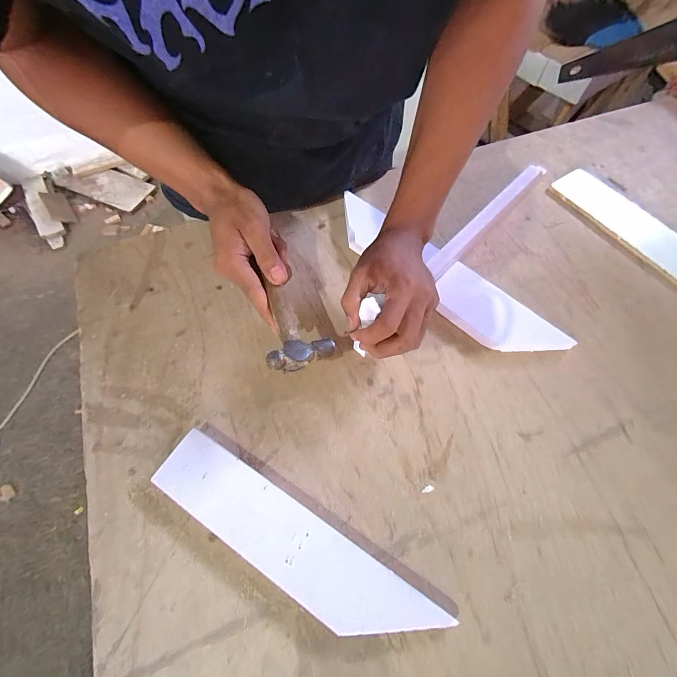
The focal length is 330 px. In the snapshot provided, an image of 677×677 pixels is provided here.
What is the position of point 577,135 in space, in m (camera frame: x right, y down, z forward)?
(0.433, -0.369, 0.593)

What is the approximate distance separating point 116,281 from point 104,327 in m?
0.068

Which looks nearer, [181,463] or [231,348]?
[181,463]

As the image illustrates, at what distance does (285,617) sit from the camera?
288mm

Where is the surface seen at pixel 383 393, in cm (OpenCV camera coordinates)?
(5.2, 6.4, 37.9)

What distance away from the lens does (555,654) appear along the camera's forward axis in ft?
0.915

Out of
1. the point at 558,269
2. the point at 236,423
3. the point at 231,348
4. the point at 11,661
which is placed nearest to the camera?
the point at 236,423

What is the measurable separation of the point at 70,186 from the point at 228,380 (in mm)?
1777

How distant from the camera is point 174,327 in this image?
414 millimetres

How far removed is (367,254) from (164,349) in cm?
27.0

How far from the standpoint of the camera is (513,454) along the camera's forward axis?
13.77 inches

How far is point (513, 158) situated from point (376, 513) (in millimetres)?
609

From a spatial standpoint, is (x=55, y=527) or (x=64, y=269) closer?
(x=55, y=527)

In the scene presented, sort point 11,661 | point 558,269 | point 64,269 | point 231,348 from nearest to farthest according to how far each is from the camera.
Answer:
point 231,348 < point 558,269 < point 11,661 < point 64,269

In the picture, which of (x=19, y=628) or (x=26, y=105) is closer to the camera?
(x=19, y=628)

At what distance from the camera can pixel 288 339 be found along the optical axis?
0.302 meters

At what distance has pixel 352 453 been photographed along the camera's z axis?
35.1 cm

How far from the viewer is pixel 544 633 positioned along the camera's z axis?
284 millimetres

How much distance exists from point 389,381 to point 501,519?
17.4 centimetres

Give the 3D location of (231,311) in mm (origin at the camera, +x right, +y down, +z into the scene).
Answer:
(-139, -35, 425)

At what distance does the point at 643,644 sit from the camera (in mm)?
283

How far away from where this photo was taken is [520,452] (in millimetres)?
352

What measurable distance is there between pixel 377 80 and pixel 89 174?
1.765m
